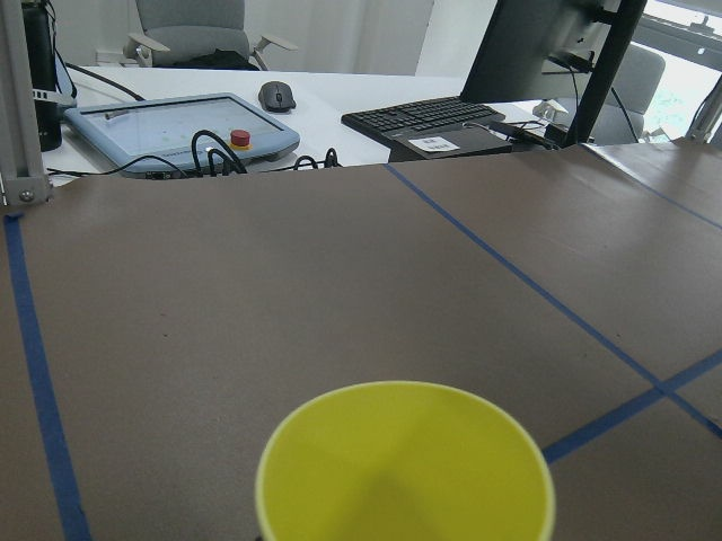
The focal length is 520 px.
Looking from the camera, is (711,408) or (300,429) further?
(711,408)

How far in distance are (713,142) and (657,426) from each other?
1.037m

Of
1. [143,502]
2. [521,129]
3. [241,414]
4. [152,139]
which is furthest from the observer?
[521,129]

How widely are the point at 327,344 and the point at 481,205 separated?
1.039 ft

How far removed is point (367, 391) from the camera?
0.580ft

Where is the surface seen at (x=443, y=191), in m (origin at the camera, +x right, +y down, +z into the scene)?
(0.100, -0.098, 0.629)

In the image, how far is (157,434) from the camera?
0.293 meters

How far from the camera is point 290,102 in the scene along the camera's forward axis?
102.6cm

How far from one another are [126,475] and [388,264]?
0.910 feet

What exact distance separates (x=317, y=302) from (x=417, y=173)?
30.5 centimetres

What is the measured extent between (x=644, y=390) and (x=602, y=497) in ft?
0.403

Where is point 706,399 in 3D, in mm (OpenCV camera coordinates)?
(272, 100, 411)

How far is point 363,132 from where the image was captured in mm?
999

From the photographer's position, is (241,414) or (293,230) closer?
(241,414)

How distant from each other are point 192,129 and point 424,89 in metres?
0.699

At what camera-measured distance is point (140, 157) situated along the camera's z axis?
2.212ft

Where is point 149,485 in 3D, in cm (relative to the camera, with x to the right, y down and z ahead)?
(-10.9, 10.9, 26.8)

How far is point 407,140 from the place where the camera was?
0.839 m

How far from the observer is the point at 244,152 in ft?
2.508

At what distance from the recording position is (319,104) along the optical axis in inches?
43.00

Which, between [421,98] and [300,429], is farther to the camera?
[421,98]

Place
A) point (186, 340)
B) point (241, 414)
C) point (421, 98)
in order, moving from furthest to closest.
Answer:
point (421, 98) → point (186, 340) → point (241, 414)

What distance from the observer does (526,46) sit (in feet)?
2.759
